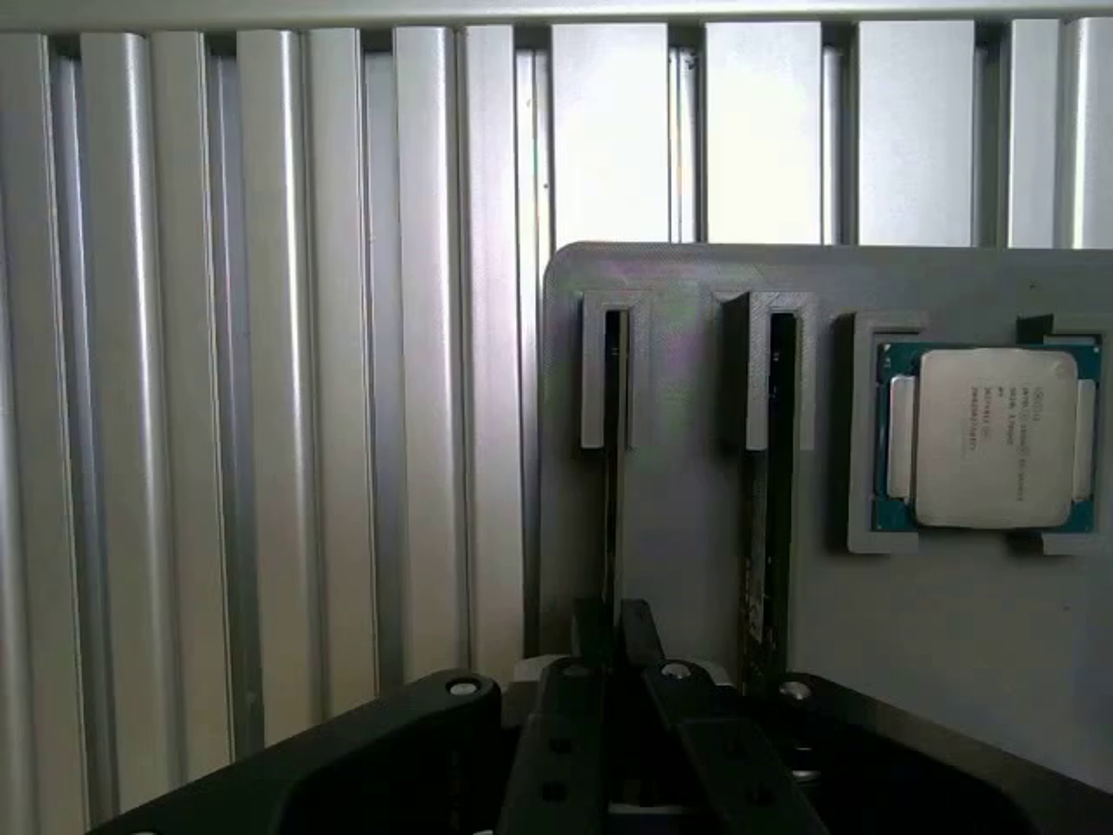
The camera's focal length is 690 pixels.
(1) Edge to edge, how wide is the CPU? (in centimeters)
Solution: 5.1 centimeters
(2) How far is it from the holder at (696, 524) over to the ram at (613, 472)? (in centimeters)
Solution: 2.9 centimeters
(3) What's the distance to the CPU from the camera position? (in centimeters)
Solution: 15.7 centimeters
